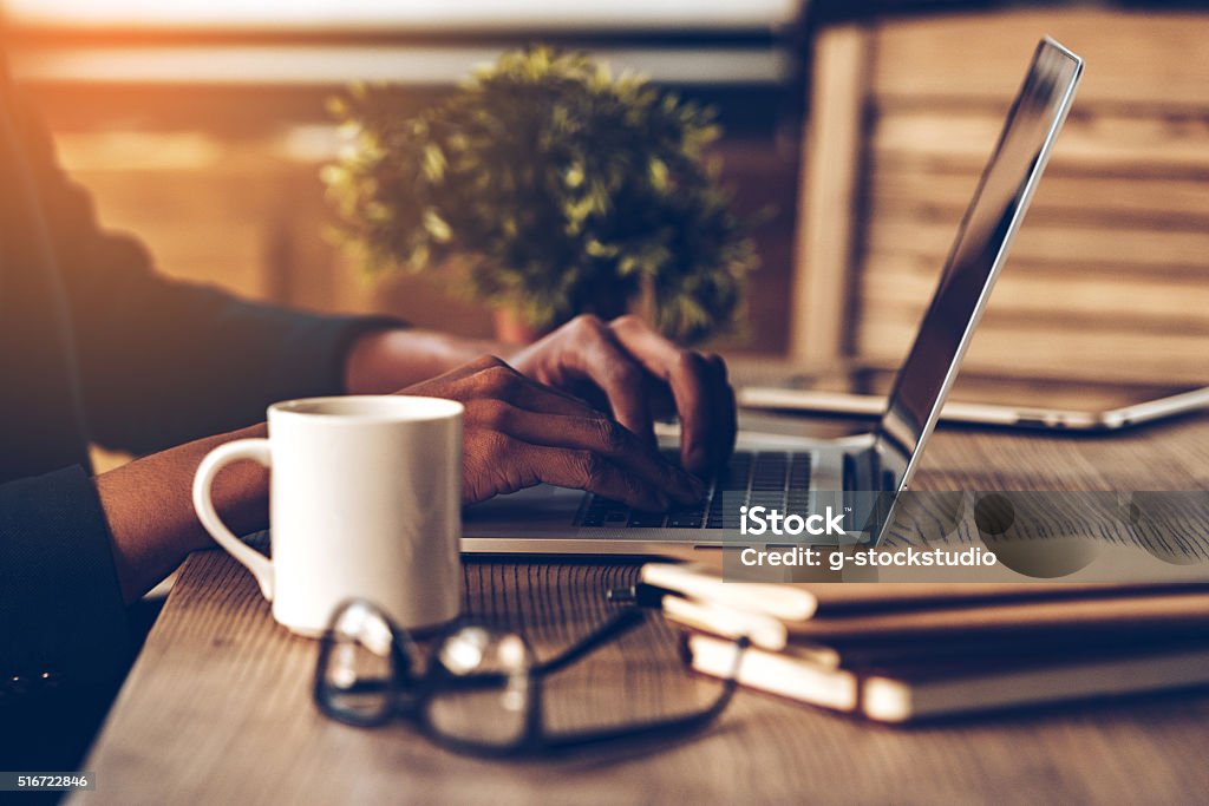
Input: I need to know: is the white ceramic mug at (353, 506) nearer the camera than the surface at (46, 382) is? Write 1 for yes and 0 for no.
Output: 1
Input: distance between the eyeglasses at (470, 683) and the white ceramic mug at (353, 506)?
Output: My estimate is 8.5 centimetres.
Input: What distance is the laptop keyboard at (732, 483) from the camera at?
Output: The camera is 95.3 centimetres from the laptop keyboard at (732, 483).
